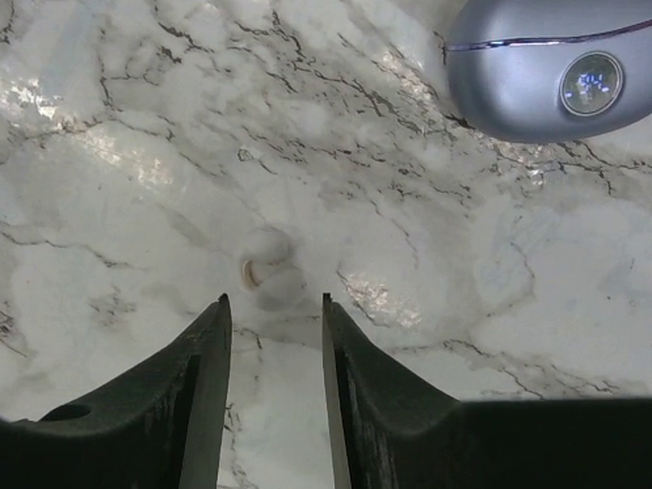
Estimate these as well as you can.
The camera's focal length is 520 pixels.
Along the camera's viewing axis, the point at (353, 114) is 16.2 centimetres out.
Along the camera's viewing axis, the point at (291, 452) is 20.5 centimetres out.
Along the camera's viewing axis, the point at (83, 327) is 18.1 centimetres out.
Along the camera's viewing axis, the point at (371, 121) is 16.3 centimetres out.
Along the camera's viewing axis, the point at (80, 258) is 17.2 centimetres out.
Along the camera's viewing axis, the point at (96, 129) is 15.8 centimetres out.
